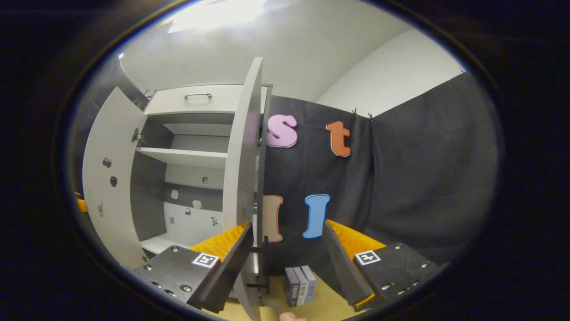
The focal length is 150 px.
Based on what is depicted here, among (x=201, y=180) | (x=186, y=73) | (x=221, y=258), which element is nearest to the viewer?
(x=221, y=258)

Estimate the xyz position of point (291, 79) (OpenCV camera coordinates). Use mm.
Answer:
(79, -1361, 1715)

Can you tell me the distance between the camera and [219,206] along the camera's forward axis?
637mm

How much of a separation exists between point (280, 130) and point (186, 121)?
1.746 feet

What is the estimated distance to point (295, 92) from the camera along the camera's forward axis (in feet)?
6.639

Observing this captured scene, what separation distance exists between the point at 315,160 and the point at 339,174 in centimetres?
19.0

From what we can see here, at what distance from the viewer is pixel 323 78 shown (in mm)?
1627

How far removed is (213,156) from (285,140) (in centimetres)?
50.9

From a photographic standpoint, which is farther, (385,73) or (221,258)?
(385,73)

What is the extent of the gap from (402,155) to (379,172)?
0.696 ft

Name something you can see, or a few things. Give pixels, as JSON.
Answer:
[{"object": "matte black cloth wall", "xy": [423, 179]}]

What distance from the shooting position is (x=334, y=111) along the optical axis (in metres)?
0.955

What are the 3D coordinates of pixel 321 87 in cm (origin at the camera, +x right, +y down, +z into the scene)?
(54.1, -131.3, 183.0)

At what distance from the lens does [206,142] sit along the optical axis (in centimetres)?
65.7

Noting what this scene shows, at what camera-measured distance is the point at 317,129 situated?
2.910 ft

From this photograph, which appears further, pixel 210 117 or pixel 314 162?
pixel 314 162

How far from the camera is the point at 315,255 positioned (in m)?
0.778

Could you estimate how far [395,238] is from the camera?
0.559m
